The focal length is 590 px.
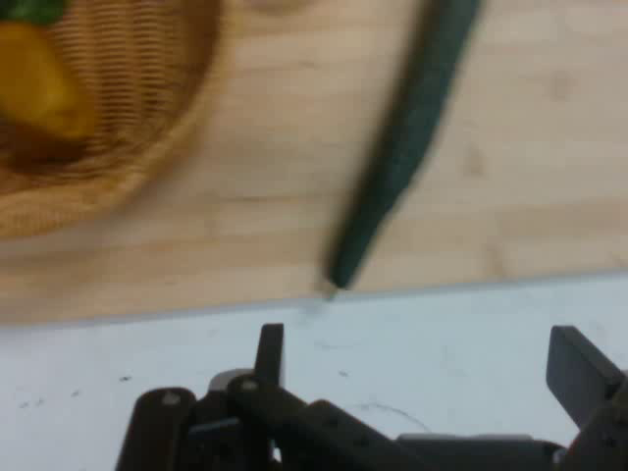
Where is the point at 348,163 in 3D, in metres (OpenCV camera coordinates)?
(0.024, -0.050, 0.414)

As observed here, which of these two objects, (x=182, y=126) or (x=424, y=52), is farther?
(x=424, y=52)

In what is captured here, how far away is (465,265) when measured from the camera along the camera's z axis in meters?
0.40

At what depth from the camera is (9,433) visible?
37.8 centimetres

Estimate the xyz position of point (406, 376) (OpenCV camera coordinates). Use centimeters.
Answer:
(6.0, 9.3, 39.0)

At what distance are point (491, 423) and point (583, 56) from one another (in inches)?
10.47

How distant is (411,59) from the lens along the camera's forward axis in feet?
1.39

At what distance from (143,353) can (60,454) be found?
0.258 ft

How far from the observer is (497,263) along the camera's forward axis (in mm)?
404

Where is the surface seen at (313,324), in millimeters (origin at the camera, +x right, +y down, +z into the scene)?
(-1, 60, 395)

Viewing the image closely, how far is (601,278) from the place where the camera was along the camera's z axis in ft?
1.33

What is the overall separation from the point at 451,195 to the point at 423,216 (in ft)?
0.08

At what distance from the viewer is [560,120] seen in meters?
0.42

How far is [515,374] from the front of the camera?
0.39m

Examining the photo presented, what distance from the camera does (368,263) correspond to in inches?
15.84

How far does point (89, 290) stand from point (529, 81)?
336mm

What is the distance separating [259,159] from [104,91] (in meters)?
0.12

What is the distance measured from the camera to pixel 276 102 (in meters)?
0.42

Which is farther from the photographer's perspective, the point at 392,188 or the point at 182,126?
the point at 392,188

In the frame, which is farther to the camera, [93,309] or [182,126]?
[93,309]

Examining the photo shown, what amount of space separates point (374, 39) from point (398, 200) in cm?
12.2
